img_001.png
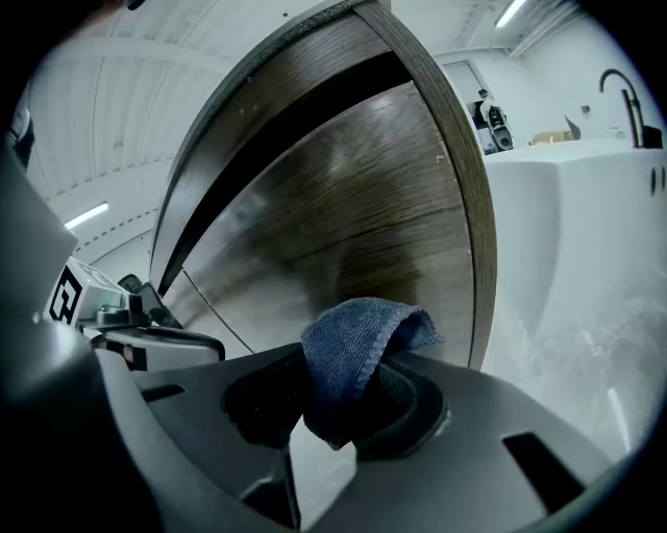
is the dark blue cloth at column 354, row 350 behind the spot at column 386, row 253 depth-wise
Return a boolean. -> False
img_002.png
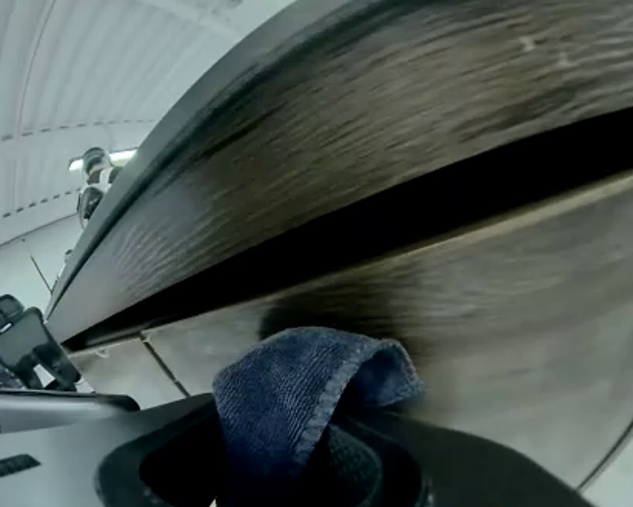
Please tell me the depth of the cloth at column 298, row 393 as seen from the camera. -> 6.6 cm
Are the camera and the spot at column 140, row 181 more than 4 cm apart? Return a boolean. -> True
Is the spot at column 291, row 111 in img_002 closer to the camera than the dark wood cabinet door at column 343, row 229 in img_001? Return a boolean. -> True
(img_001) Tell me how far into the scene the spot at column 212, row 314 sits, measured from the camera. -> 24.6 cm
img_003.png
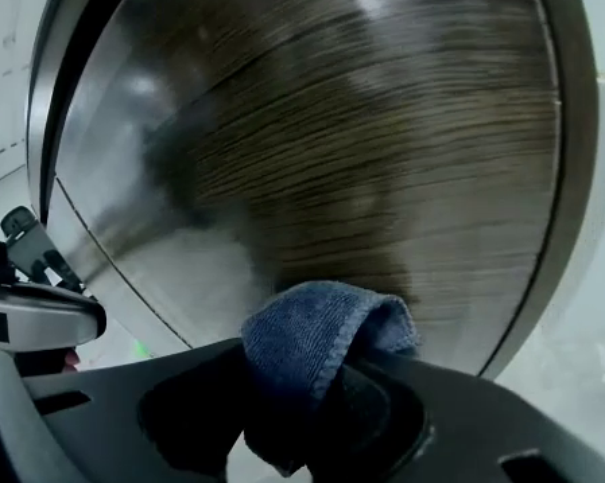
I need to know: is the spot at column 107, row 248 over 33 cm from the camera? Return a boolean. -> False
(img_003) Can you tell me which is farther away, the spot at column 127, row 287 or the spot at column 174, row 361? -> The spot at column 127, row 287
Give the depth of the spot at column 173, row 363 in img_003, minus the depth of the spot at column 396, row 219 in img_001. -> -3.4 cm
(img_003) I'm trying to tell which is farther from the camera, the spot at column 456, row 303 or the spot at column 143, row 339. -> The spot at column 143, row 339
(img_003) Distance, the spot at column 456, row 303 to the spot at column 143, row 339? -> 57.5 cm
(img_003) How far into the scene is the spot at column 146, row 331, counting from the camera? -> 30.8 cm
